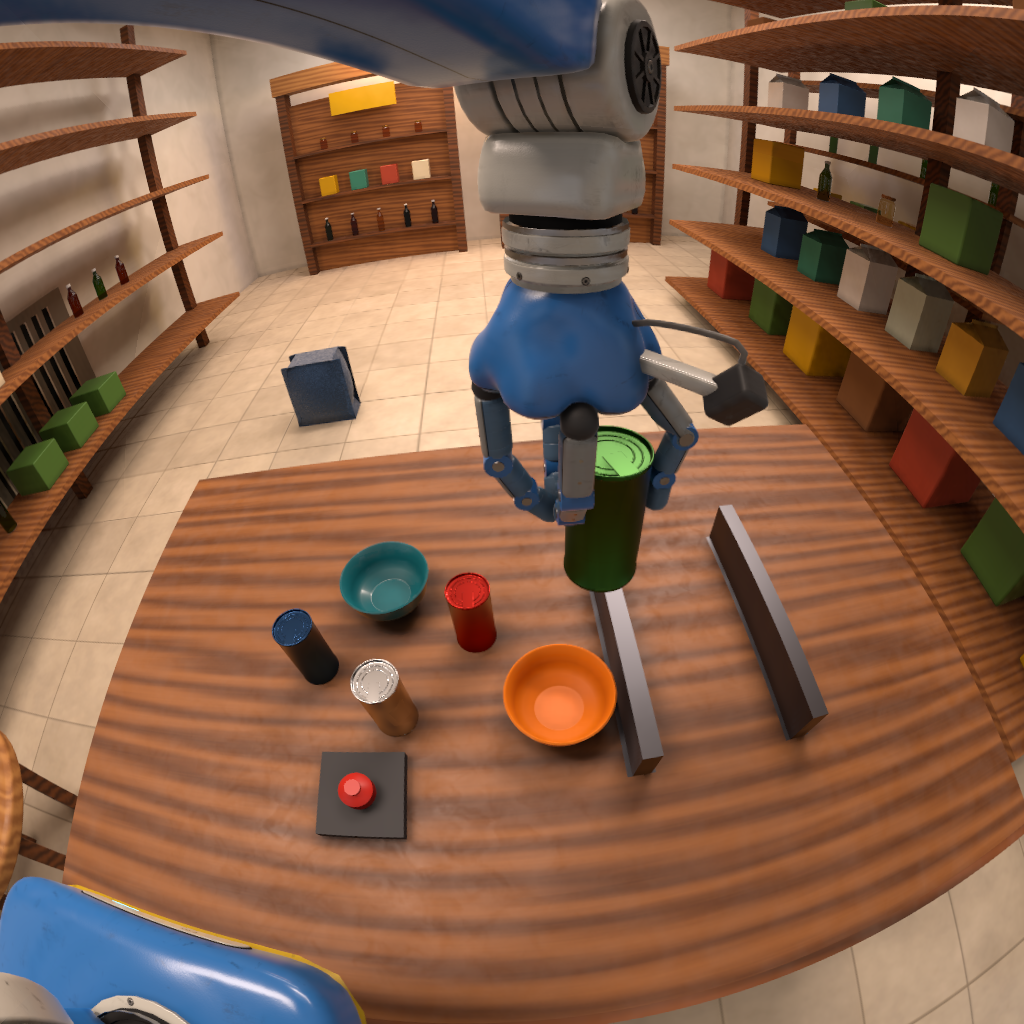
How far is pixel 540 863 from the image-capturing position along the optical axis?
0.46m

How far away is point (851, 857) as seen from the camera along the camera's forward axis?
398 millimetres

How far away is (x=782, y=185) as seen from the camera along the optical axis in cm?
235.2

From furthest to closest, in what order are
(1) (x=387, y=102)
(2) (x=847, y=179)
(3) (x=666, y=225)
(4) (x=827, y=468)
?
1. (3) (x=666, y=225)
2. (1) (x=387, y=102)
3. (2) (x=847, y=179)
4. (4) (x=827, y=468)

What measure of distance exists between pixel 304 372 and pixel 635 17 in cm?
257.0

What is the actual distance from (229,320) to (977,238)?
5.79 metres

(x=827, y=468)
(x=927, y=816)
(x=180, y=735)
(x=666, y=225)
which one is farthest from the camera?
(x=666, y=225)

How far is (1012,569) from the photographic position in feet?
3.73

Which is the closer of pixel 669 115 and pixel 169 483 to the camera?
pixel 169 483

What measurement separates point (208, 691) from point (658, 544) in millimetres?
756

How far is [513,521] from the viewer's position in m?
0.85

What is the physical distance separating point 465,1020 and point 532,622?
0.54 m

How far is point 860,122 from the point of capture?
3.777 feet

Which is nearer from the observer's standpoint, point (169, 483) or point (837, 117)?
point (837, 117)

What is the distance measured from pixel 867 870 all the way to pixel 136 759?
39.85 inches

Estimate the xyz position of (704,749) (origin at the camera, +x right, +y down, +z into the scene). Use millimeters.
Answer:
(241, 298, 539)

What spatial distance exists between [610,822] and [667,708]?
169 mm

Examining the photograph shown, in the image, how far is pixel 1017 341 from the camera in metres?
1.78

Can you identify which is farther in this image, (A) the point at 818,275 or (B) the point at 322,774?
(A) the point at 818,275

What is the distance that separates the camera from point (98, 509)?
7.279ft

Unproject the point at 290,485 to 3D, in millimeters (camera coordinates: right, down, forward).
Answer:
(-460, -55, 956)

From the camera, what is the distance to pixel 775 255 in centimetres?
255.6

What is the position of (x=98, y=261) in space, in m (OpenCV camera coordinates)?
(-3.227, -1.955, 2.544)
